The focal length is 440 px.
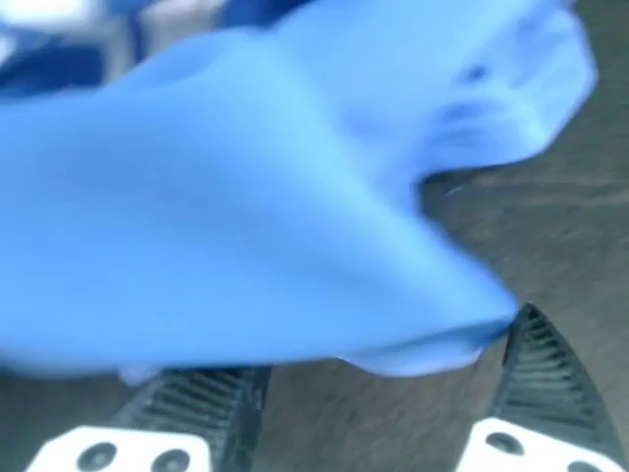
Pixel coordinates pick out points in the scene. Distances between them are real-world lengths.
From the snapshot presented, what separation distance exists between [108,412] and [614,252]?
0.547 feet

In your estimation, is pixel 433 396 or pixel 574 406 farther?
pixel 433 396

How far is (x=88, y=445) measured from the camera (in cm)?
7.4

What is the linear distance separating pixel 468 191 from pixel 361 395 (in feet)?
0.238

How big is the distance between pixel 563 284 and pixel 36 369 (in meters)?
0.167

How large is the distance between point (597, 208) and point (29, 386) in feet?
0.606

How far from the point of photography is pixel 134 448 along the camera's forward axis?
2.93 inches

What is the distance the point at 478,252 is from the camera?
0.137 metres

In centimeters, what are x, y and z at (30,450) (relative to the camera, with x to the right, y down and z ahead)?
(-9.5, 6.9, 14.2)

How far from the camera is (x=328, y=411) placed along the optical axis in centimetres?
14.3

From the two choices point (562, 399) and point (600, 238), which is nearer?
point (562, 399)

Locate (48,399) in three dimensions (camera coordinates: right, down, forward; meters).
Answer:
(-0.087, 0.052, 0.140)

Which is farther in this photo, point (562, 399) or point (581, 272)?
point (581, 272)

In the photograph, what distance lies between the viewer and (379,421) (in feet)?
0.470

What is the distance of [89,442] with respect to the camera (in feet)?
0.245

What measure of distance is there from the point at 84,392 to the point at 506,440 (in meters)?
0.125

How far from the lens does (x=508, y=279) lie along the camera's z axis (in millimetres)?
138

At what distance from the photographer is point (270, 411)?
142mm

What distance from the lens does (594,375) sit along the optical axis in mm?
143

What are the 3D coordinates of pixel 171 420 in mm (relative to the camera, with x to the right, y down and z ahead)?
(-29, 35, 84)
